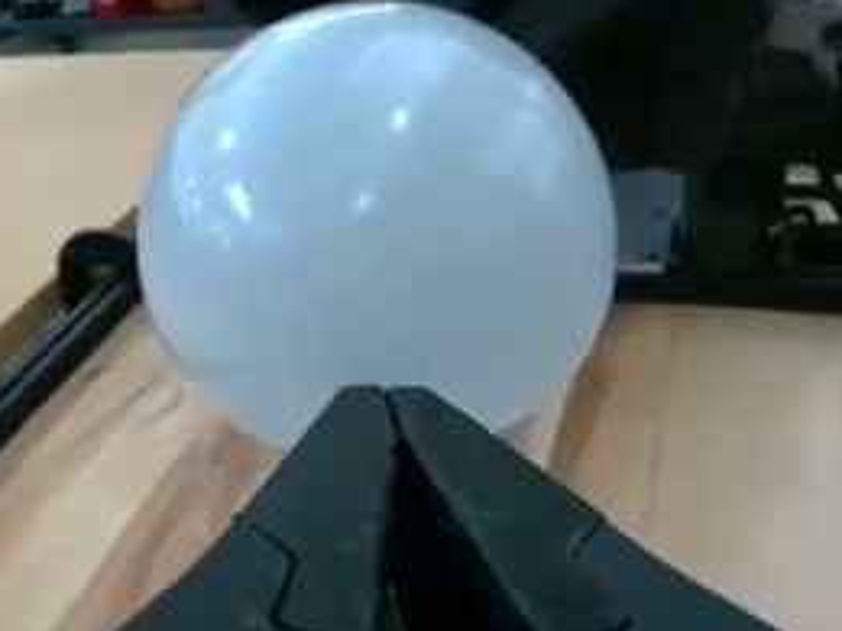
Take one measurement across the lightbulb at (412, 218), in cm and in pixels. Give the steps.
True size ≈ 5.5 cm
Edges: (141, 235), (610, 206)
Apparent size = √((610 - 141)² + (235 - 206)²) = 470 px
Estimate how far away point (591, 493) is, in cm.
47.2
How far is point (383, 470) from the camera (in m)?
0.083
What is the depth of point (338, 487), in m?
0.079
